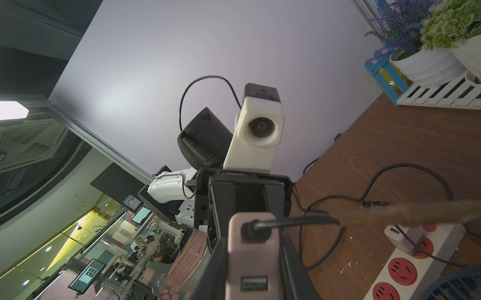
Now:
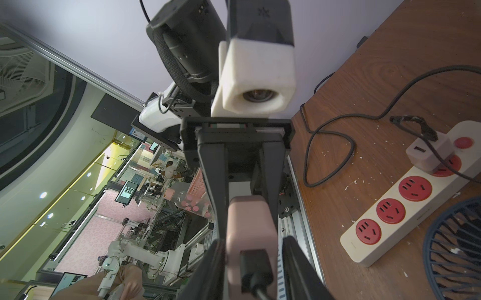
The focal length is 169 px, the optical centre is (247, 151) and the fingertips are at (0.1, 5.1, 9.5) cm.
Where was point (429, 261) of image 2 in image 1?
out of view
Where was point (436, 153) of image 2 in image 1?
[406, 236]
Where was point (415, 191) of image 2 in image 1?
[404, 274]
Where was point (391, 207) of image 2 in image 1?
[386, 293]
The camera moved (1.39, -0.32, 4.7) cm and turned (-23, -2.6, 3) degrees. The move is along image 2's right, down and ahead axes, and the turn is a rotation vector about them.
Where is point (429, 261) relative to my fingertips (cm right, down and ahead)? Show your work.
Same point in image 1: out of view, so can't triangulate
Estimated depth ~ 15.5 cm
Right of the camera ~ 16.8 cm
Down from the camera ~ 9.6 cm
From the fingertips = (right, down, depth) - fingertips = (16.8, 9.6, 15.5) - (0.1, 5.1, 9.5) = (16.7, 4.5, 6.0) cm
Between the fingers? no
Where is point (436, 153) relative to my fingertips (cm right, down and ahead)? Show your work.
Same point in image 1: (406, 236)
Lens distortion: small, but non-square pixels can throw off triangulation
Estimated depth ~ 20.4 cm
Right of the camera = (x - centre x) * depth / focal length = (436 - 247) * 20.4 / 169 = 22.8 cm
Down from the camera = (y - centre y) * depth / focal length = (153 - 151) * 20.4 / 169 = 0.2 cm
From the fingertips = (right, down, depth) - fingertips = (22.8, 0.2, 20.4) - (0.1, 5.1, 9.5) = (22.7, -4.9, 10.9) cm
Between the fingers? no
